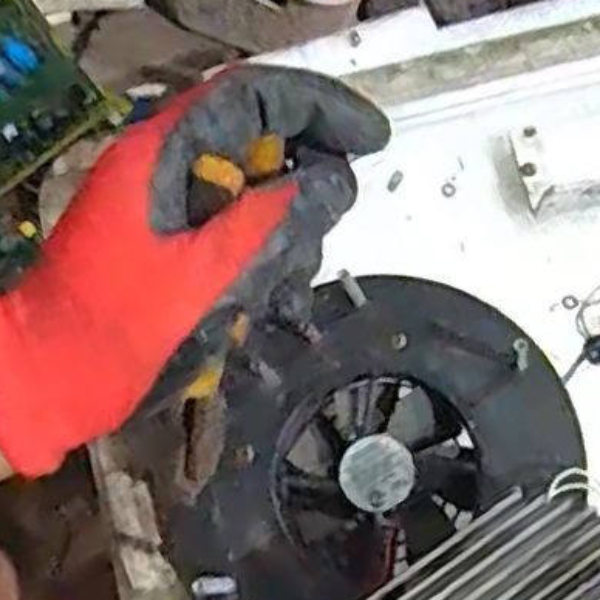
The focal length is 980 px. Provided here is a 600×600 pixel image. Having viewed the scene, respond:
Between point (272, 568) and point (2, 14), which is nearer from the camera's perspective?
point (272, 568)

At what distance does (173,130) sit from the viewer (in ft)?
0.999

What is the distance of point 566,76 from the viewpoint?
1.771 ft

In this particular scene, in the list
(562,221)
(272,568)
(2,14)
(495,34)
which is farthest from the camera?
(2,14)

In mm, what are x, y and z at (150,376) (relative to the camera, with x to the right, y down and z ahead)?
(-44, 23, 299)

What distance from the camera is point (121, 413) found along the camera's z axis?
310 mm

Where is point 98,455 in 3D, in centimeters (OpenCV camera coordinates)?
(-9.4, 7.3, 47.0)

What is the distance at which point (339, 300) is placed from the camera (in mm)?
441

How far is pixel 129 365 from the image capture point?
29.9 centimetres

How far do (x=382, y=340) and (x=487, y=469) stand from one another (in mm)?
72

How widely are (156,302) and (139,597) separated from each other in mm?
200

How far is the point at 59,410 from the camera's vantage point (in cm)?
30.9

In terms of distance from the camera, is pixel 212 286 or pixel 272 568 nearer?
pixel 212 286

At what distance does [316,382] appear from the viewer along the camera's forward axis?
43.4cm

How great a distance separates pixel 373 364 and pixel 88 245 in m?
0.167

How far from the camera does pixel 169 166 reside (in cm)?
30.4

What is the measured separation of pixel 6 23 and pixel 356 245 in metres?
0.475

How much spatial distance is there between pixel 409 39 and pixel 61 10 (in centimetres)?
46.0

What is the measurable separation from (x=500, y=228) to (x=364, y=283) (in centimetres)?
10.3

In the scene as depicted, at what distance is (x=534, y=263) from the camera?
19.45 inches

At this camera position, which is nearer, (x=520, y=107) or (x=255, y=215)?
(x=255, y=215)

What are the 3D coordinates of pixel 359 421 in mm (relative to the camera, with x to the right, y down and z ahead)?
(27, 55, 441)

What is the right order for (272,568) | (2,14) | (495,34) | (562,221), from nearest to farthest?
1. (272,568)
2. (562,221)
3. (495,34)
4. (2,14)
